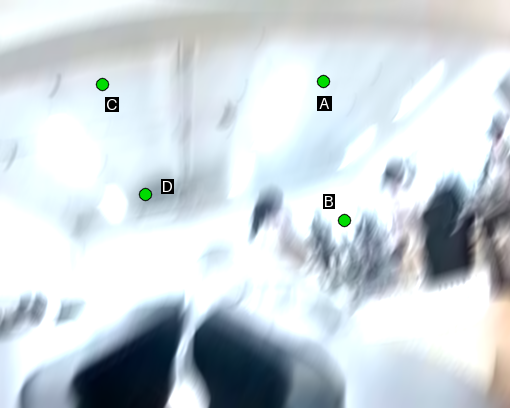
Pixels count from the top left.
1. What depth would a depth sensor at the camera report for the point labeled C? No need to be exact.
233 cm.
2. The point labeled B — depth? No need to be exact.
666 cm from the camera.
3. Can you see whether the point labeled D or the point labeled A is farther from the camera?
The point labeled D, I'd say.
